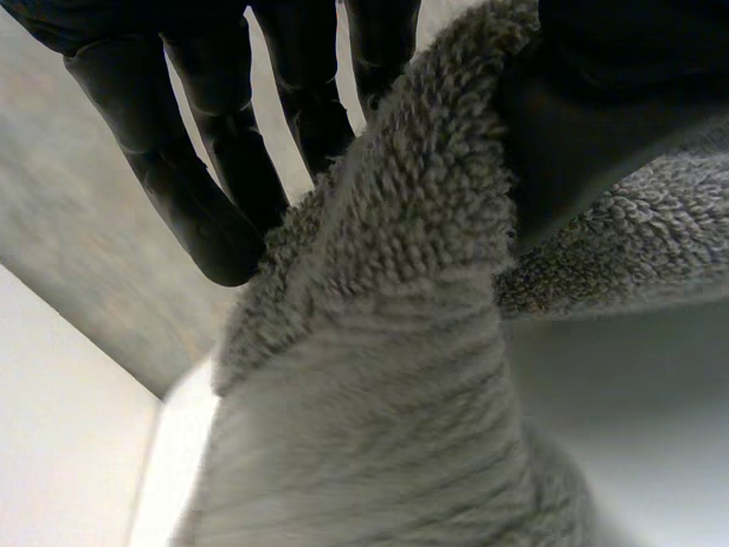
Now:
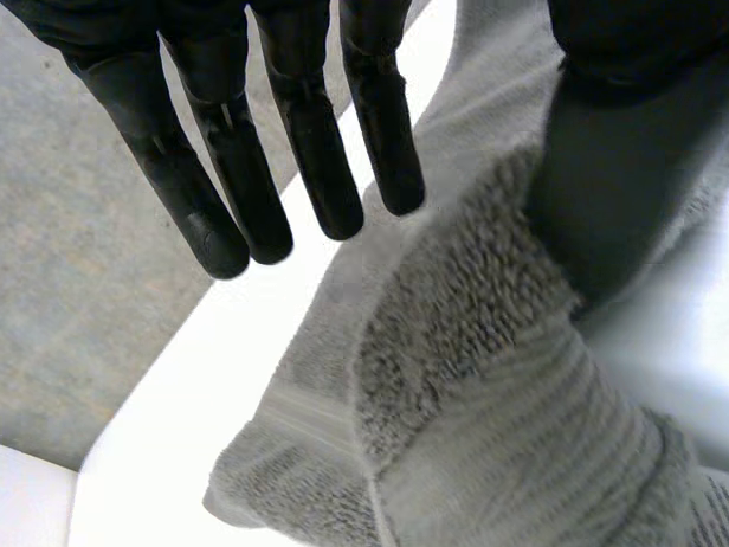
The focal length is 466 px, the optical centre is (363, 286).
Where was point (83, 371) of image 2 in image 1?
[191, 310]
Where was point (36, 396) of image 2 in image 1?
[146, 321]
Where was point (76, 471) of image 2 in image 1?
[159, 399]
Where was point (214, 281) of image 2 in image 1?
hidden
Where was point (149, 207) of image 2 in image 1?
[288, 175]
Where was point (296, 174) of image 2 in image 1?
hidden
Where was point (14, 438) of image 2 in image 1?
[120, 354]
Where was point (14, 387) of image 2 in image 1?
[132, 309]
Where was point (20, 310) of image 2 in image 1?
[156, 241]
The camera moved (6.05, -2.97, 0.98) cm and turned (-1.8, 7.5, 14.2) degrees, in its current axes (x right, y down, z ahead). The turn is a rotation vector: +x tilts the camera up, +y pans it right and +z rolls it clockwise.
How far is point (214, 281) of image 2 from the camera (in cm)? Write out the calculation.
Same point in image 1: hidden, so can't triangulate
Depth: about 69.1 cm
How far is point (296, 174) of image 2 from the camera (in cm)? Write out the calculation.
Same point in image 1: hidden, so can't triangulate
Depth: about 71.3 cm
